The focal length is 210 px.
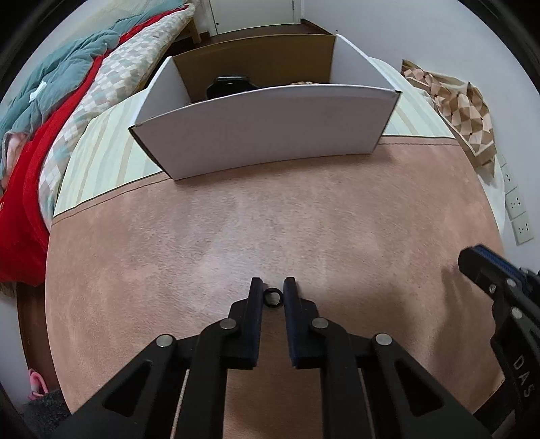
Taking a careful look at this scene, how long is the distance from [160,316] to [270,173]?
14.1 centimetres

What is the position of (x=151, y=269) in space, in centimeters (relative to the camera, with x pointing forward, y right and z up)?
(14.1, -9.4, -3.2)

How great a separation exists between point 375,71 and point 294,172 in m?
0.111

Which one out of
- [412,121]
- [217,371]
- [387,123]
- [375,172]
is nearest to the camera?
[217,371]

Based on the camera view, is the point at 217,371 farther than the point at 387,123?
No

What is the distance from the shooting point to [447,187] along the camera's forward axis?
0.486ft

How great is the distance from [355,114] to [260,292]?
0.131 metres

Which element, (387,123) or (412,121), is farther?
(412,121)

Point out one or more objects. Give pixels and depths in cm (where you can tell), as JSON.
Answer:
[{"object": "white cardboard box", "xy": [262, 127], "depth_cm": 12.6}, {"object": "pink cloth", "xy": [237, 229], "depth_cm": 14.8}, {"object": "small black ring", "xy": [272, 298]}]

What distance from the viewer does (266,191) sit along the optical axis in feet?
0.512

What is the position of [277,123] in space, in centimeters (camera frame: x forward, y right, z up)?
(12.3, 0.4, 6.9)

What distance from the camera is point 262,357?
11.7 centimetres

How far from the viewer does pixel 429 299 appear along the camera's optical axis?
0.118m

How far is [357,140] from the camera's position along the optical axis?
146mm

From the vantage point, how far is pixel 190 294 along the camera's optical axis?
0.133 metres

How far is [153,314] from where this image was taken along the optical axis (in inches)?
5.09

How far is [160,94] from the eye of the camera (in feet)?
0.427

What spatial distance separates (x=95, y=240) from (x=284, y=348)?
20.3 centimetres
